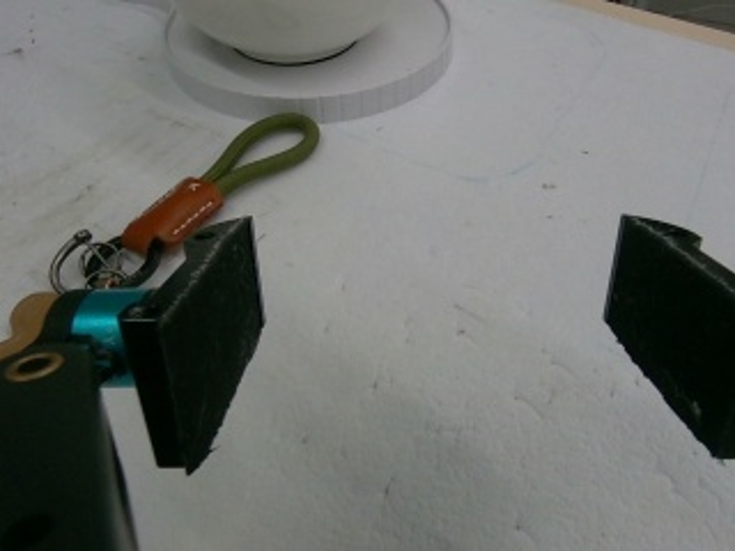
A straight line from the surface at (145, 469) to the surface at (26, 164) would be 17 centimeters long.
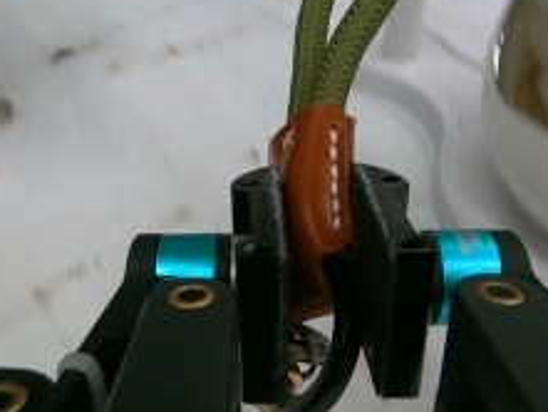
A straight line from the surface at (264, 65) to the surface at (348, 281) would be 25 centimeters long.
